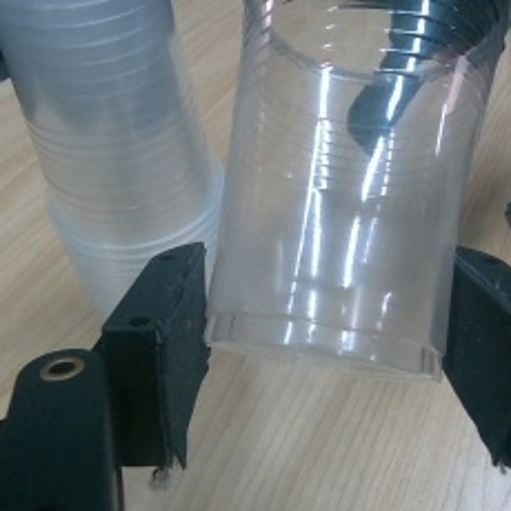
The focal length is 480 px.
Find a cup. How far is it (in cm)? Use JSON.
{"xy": [367, 72], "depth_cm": 7.9}
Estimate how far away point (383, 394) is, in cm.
23.0
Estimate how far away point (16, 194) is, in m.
0.336
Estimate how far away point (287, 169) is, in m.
0.082
